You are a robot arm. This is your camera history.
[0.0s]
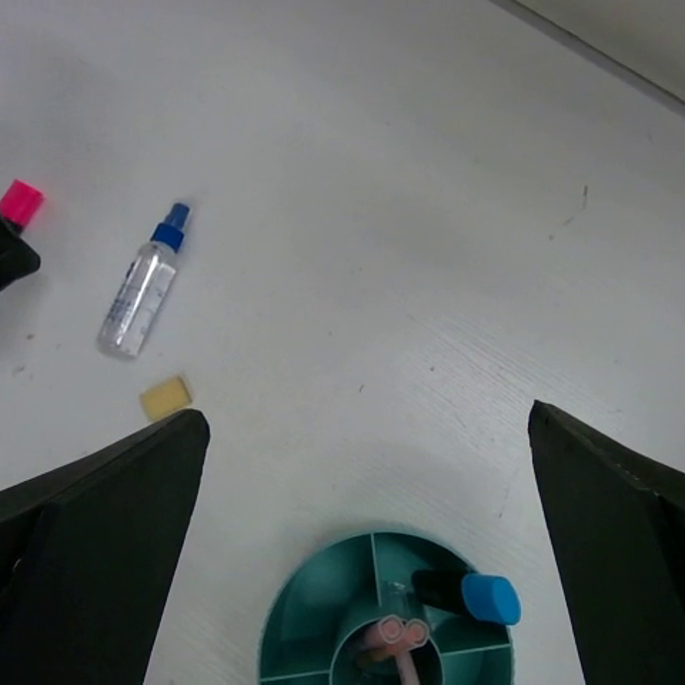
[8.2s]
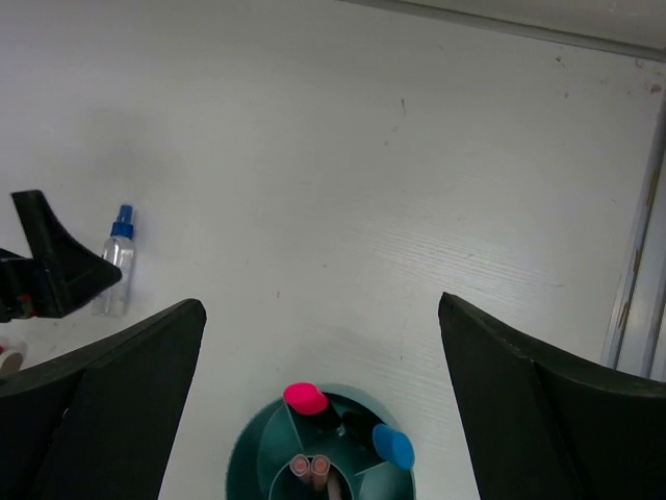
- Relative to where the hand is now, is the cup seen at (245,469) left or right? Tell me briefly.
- Hmm, left.
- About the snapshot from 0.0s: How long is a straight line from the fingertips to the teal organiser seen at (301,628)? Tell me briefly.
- Distance is 304 mm.
